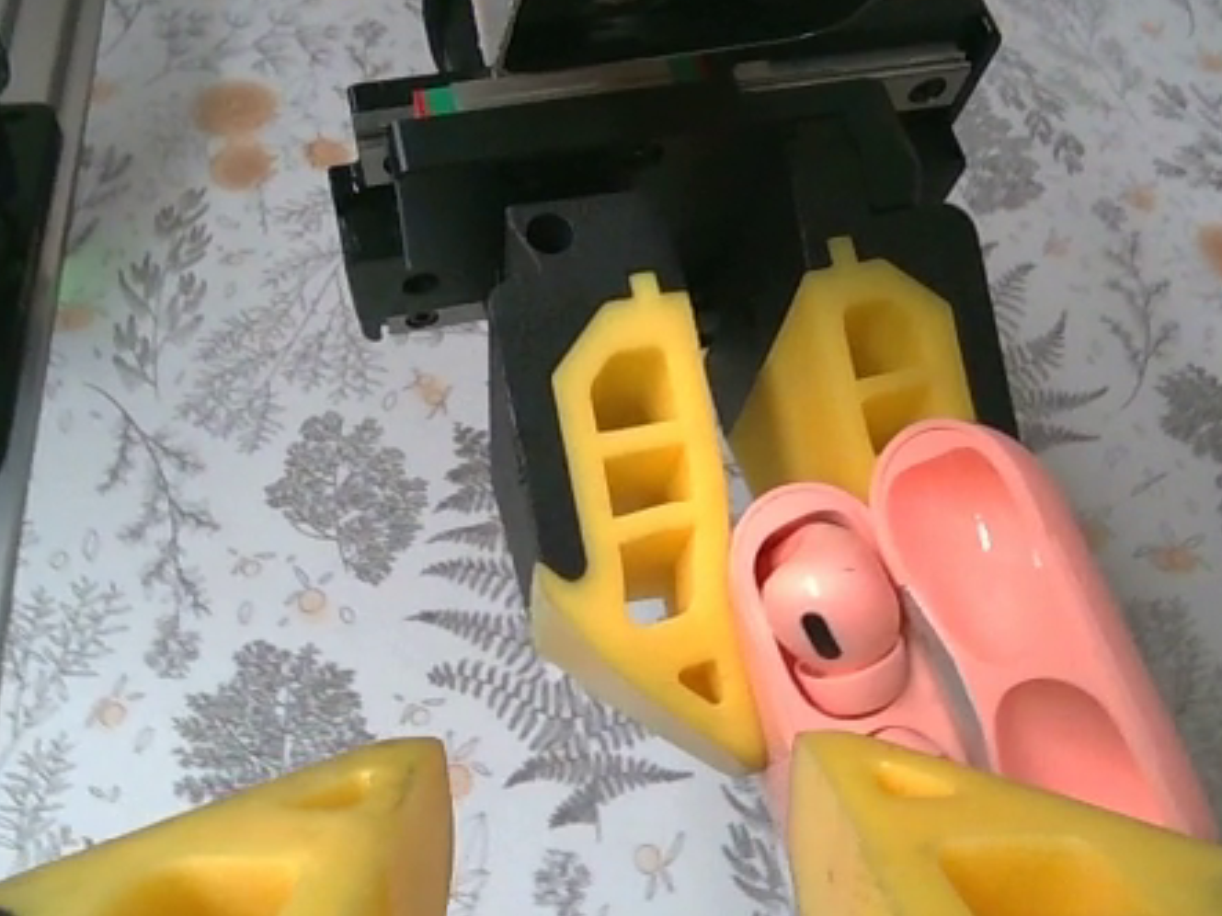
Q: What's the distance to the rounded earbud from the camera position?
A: about 12.4 cm
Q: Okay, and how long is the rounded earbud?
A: about 2.2 cm
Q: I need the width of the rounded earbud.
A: about 1.5 cm
